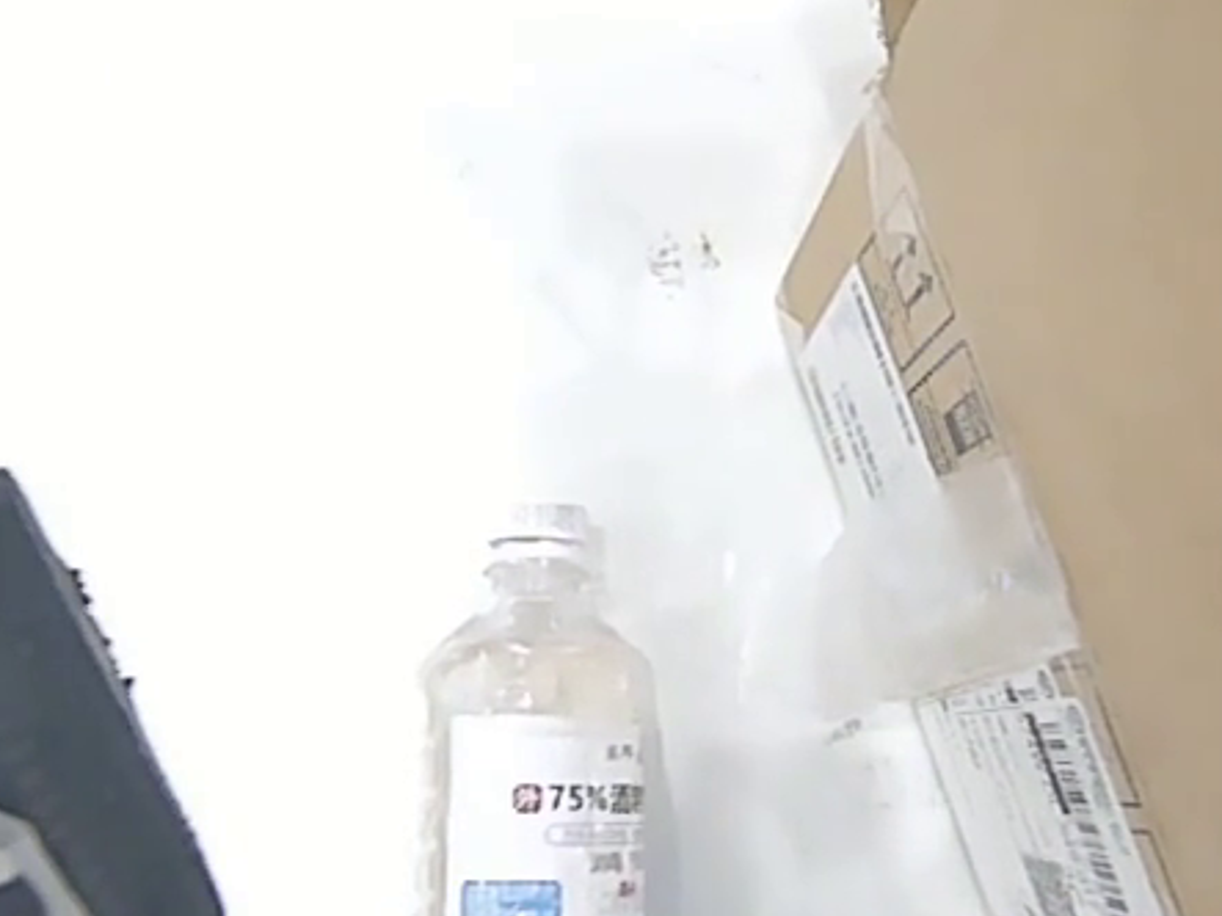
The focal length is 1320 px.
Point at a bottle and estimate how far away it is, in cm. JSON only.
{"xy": [539, 702], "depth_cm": 37.1}
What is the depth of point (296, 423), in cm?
42.2
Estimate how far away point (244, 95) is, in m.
0.437
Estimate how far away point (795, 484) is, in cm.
44.3
